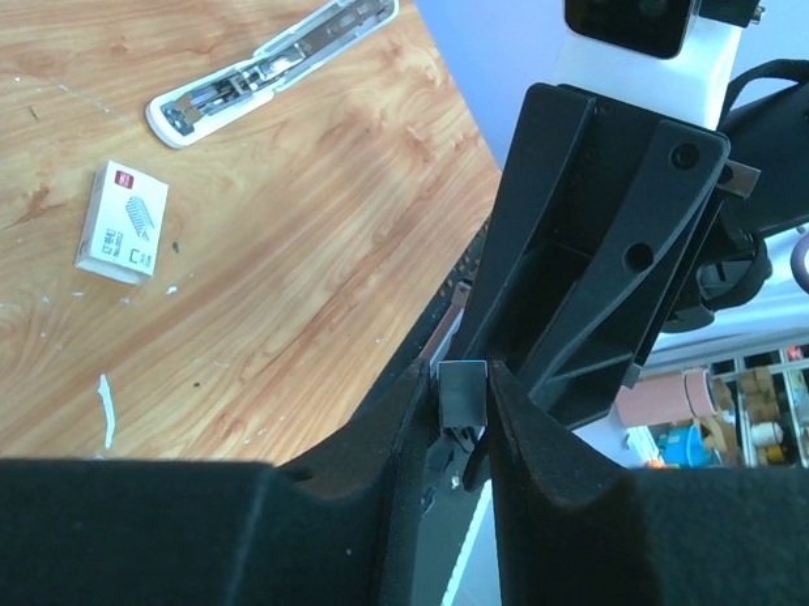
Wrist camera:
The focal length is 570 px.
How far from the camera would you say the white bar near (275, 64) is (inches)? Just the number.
14.3
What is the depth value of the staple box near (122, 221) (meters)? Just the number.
0.272
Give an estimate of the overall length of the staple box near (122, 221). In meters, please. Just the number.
0.057
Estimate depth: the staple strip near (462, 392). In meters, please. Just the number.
0.137
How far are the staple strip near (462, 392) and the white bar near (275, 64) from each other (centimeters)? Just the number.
31.0
